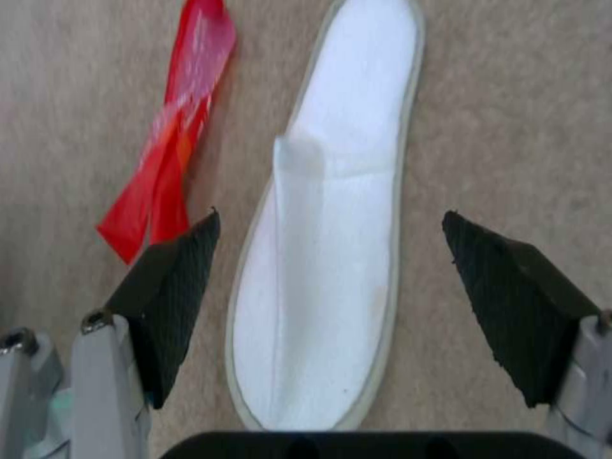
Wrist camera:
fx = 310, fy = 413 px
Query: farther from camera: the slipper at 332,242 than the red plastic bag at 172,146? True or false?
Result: false
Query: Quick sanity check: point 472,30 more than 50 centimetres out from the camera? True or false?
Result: false
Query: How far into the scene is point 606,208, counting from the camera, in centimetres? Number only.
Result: 18.1
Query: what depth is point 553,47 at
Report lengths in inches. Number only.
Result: 8.3
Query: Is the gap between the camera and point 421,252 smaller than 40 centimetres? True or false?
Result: true
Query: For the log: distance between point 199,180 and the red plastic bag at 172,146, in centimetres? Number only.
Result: 3.0
